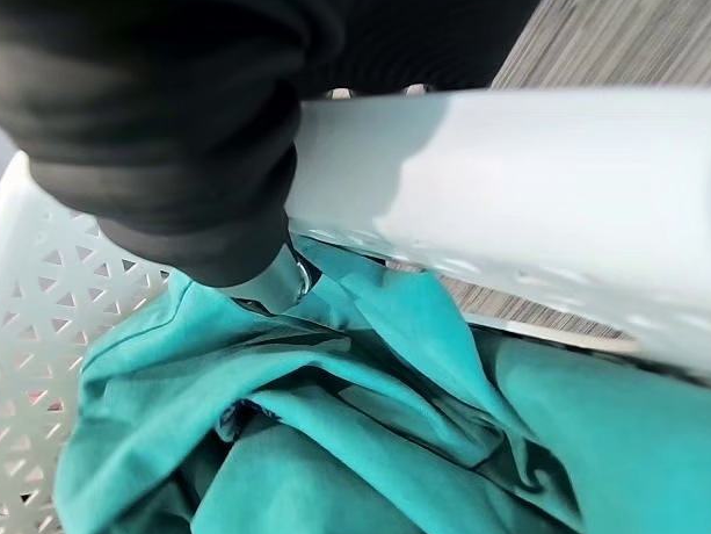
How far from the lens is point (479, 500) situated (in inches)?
3.78

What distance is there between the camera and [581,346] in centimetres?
9.4

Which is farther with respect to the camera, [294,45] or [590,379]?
[590,379]

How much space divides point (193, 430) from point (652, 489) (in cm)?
11.4

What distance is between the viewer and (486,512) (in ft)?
0.310

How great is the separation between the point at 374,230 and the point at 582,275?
0.040m

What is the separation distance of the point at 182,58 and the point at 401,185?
0.044 m

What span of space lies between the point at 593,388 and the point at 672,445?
17mm

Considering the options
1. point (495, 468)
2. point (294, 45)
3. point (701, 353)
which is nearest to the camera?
point (294, 45)

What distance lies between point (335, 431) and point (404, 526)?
3.0 cm

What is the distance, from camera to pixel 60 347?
0.133 meters

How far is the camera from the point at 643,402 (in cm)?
8.1

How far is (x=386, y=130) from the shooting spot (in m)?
0.075

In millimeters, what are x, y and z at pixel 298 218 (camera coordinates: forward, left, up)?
(90, 14, 12)

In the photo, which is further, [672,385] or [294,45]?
[672,385]

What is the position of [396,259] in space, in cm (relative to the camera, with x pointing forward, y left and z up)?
(9.1, -1.0, 0.2)

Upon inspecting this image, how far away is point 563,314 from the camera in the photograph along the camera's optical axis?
8.6 centimetres

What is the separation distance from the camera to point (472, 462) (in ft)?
0.341

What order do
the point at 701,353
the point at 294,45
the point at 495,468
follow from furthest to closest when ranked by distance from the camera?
the point at 495,468, the point at 701,353, the point at 294,45

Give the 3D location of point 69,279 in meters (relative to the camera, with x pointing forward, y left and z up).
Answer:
(0.130, 0.106, -0.004)

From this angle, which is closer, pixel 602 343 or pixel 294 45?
pixel 294 45

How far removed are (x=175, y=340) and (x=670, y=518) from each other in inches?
5.32

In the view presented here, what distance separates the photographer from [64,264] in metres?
0.127
